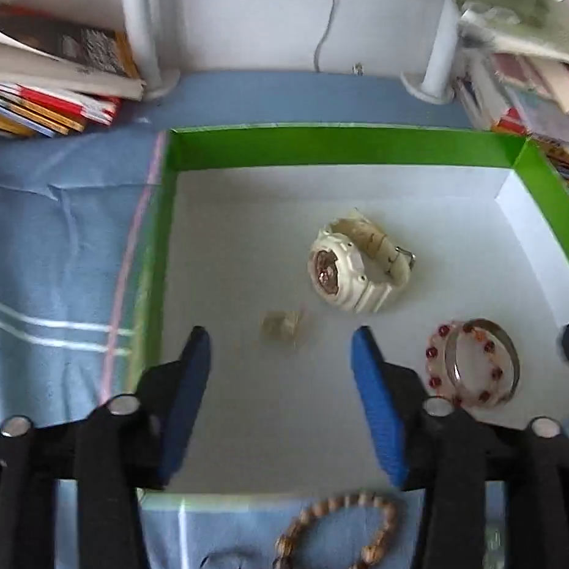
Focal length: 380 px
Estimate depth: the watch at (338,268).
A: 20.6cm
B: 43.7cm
A
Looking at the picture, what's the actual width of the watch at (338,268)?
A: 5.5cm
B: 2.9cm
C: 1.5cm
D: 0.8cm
A
